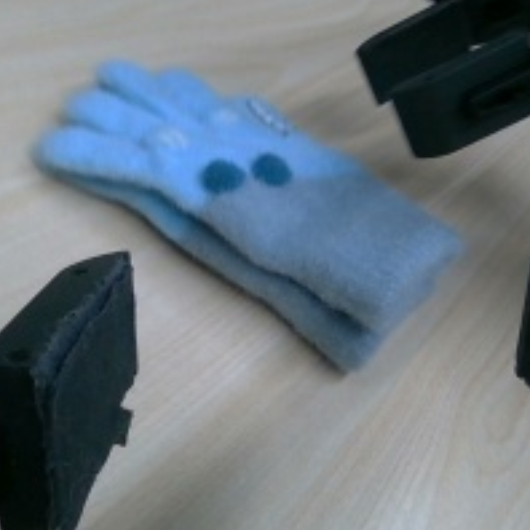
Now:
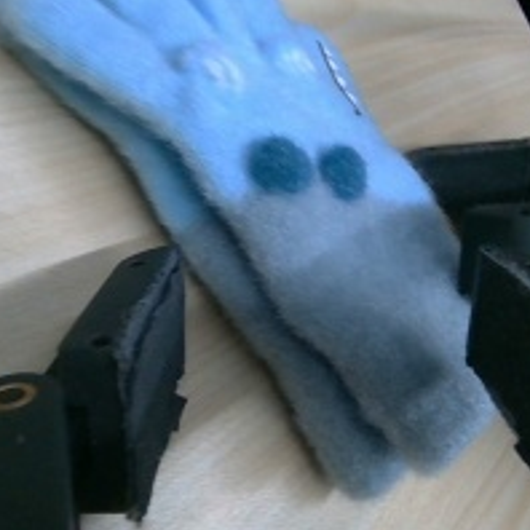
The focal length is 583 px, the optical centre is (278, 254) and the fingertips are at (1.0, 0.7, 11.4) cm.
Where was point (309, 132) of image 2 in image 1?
[240, 153]
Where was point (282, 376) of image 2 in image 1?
[274, 303]
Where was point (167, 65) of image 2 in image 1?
[139, 148]
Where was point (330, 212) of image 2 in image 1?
[269, 193]
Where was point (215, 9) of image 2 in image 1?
[162, 109]
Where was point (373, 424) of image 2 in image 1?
[338, 309]
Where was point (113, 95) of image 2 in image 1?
[114, 175]
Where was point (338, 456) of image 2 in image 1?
[330, 343]
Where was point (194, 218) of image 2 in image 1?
[183, 226]
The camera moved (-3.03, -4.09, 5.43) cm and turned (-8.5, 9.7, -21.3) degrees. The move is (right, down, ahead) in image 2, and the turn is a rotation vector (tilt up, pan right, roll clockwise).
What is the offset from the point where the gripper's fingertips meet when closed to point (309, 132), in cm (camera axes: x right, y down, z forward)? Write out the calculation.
Match in image 1: (240, 153)
Lens distortion: small
Without the rotation = (240, 153) rotated by (8.5, -9.7, 21.3) degrees = (196, 33)
Disparity in x = 196 − 309 = -113 px
Pixels from centre = 196 − 278 = -82 px
Depth = (focal length × move right − pixels from centre × move ahead) / disparity = (583 × (-3.03) − (-82) × 5.43) / (-113) = (-1766.49 − (-445.26)) / (-113) = -1321.23 / (-113) = 11.7 cm
Right of the camera = (x − centre x) × depth / focal length = (309 − 278) × 11.7 / 583 = 0.6 cm
Down from the camera = (y − centre y) × depth / focal length = (132 − 254) × 11.7 / 583 = -2.4 cm
Offset = (right, down, depth) − fingertips = (0.6, -2.4, 11.7) − (1.0, 0.7, 11.4) = (-0.4, -3.1, 0.3) cm
Would the fingertips close on that exact spot? no
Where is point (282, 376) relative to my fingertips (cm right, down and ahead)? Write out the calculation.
Match in image 1: (274, 303)
Lens distortion: small
Without the rotation = (274, 303) rotated by (8.5, -9.7, 21.3) degrees = (175, 195)
Disparity in y = 195 − 376 = -181 px
Pixels from centre = 195 − 254 = -59 px
Depth = (focal length × move down − pixels from centre × move ahead) / disparity = (583 × (-4.09) − (-59) × 5.43) / (-181) = (-2384.47 − (-320.37)) / (-181) = -2064.1 / (-181) = 11.4 cm
Right of the camera = (x − centre x) × depth / focal length = (282 − 278) × 11.4 / 583 = 0.1 cm
Down from the camera = (y − centre y) × depth / focal length = (376 − 254) × 11.4 / 583 = 2.4 cm
Offset = (right, down, depth) − fingertips = (0.1, 2.4, 11.4) − (1.0, 0.7, 11.4) = (-0.9, 1.7, 0.0) cm
Would the fingertips close on that exact spot? maybe
